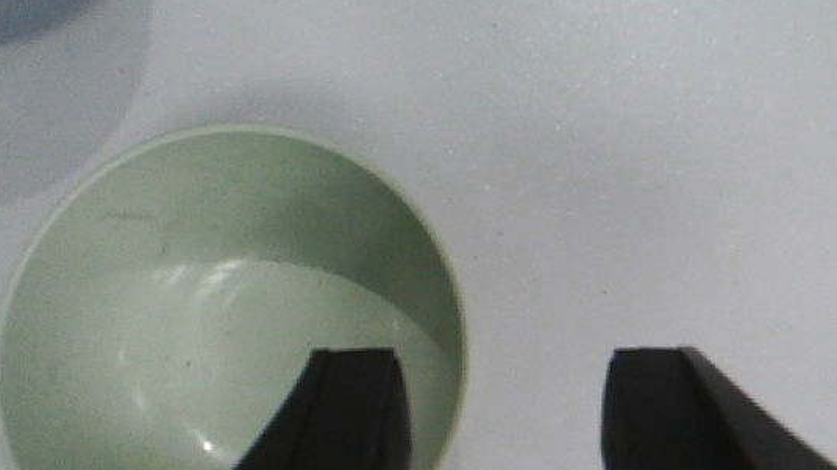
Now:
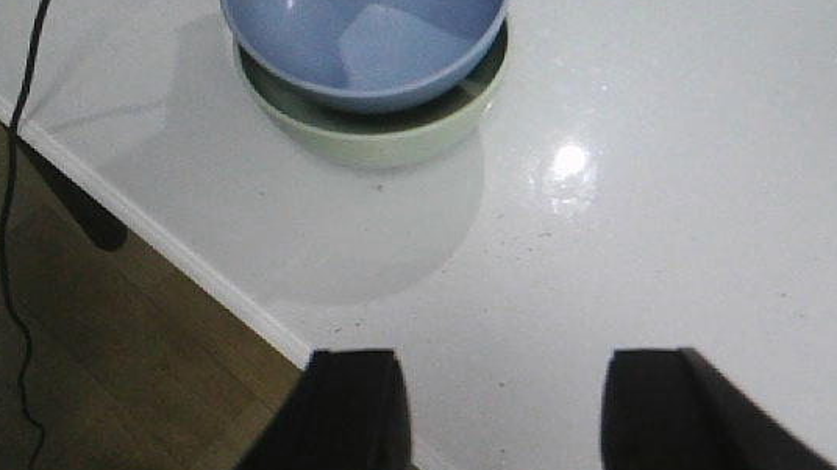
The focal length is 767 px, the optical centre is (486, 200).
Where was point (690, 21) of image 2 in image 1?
[805, 80]
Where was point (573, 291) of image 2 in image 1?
out of view
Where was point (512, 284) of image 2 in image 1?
out of view
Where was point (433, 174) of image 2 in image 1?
hidden
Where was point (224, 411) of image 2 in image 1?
hidden
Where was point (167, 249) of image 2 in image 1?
out of view
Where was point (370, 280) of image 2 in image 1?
out of view
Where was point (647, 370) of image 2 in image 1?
on the gripper
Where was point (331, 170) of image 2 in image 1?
hidden
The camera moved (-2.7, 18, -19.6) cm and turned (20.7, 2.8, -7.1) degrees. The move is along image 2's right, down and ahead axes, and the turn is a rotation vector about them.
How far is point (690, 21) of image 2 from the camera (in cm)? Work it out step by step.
Match in image 1: (805, 80)
Lens distortion: small
With the camera's turn undone = (805, 80) rotated by (-20.7, -2.8, 7.1) degrees = (762, 398)
Shift in y = 398 - 21 = 377 px
Pixels from centre = 398 - 200 = 198 px
Depth = (focal length * move down - pixels from centre * move ahead) / shift = (767 * 18 - 198 * (-19.6)) / 377 = (13806 - (-3880.8)) / 377 = 17686.8 / 377 = 46.9 cm
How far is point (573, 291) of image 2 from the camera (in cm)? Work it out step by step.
Match in image 1: out of view, so can't triangulate
Depth by eye: about 38.0 cm
